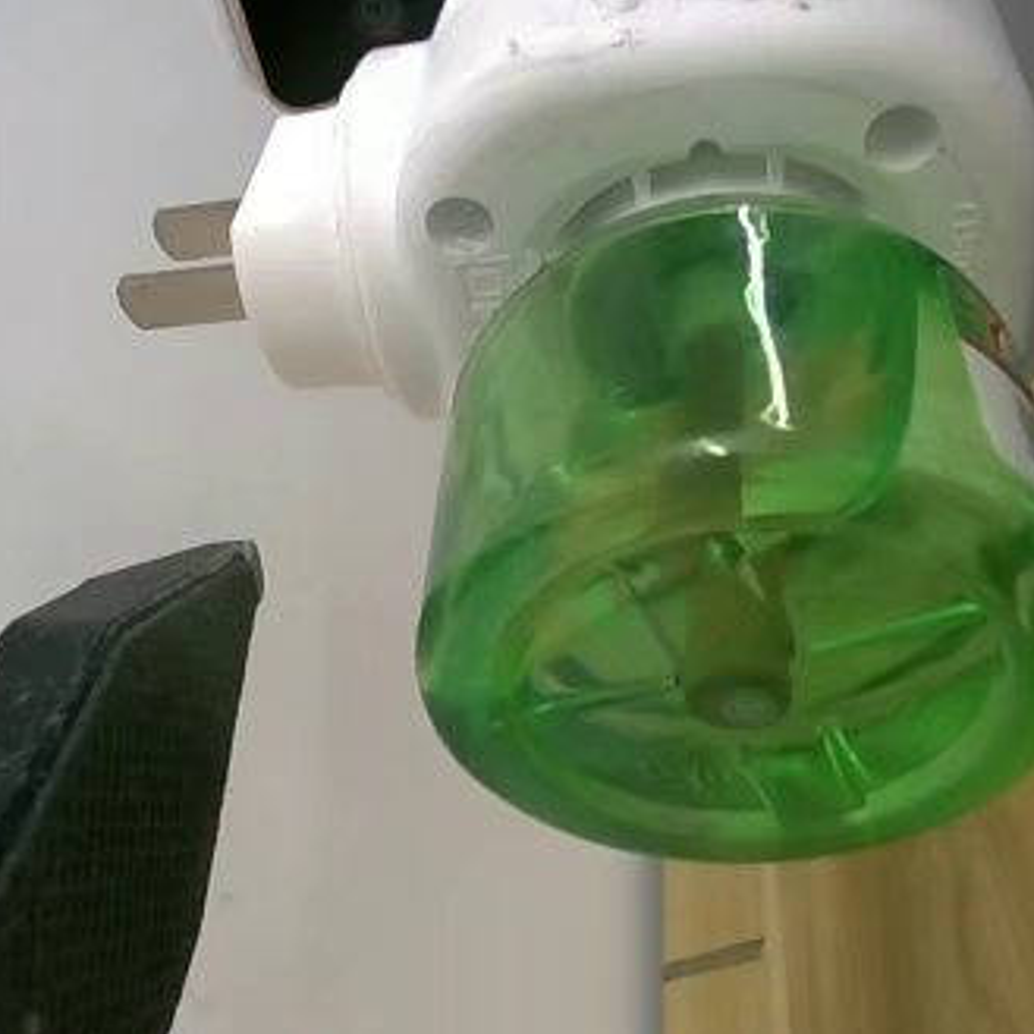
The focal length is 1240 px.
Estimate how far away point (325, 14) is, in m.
0.182
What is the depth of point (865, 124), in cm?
9.8
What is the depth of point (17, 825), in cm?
6.3
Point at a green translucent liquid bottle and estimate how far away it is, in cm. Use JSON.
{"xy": [762, 598], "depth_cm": 8.4}
